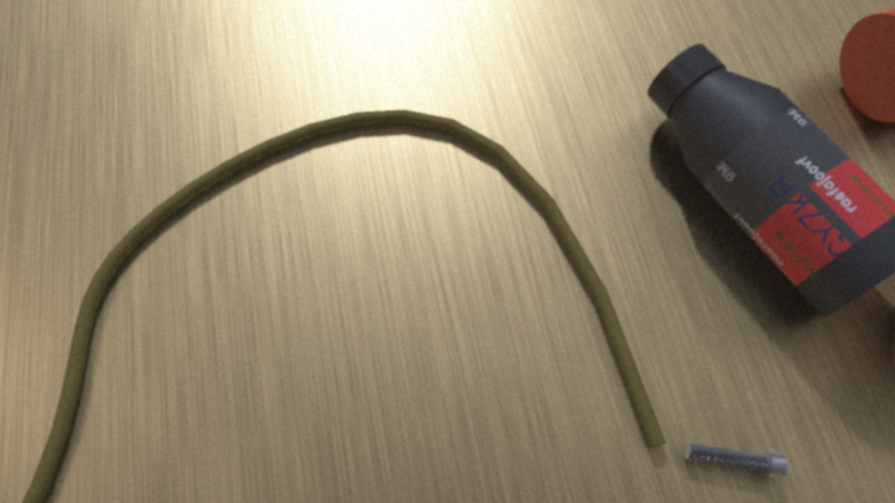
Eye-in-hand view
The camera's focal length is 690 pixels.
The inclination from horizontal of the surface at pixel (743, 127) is 30 degrees.
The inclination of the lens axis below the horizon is 67 degrees.
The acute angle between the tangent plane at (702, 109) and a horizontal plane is 51 degrees.
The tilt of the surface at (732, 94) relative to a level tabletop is 26 degrees.
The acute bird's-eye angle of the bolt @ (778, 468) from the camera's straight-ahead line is 83 degrees.
